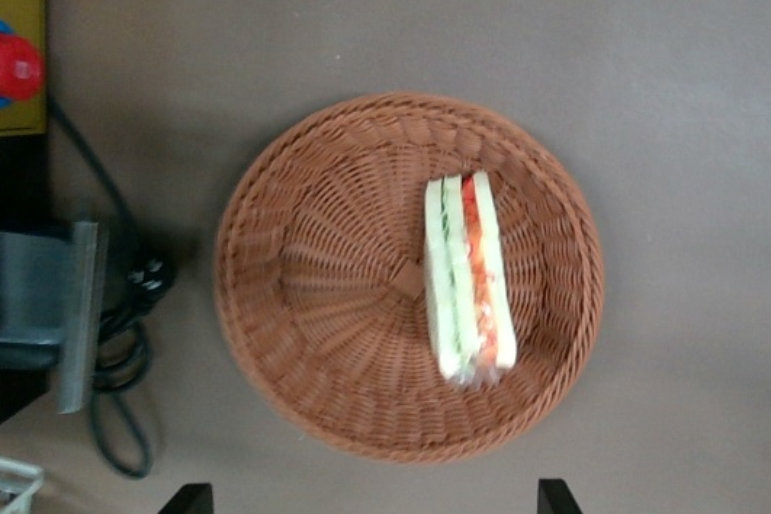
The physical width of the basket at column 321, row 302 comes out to 0.287 m.
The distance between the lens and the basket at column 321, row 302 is 0.465 m.
